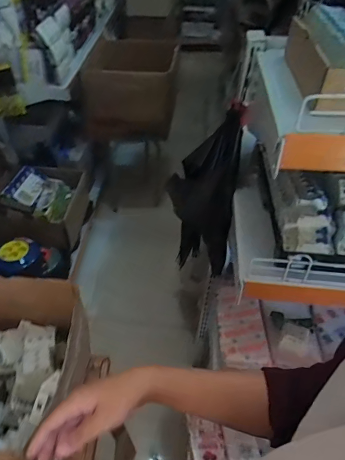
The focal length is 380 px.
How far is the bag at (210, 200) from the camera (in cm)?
84.8
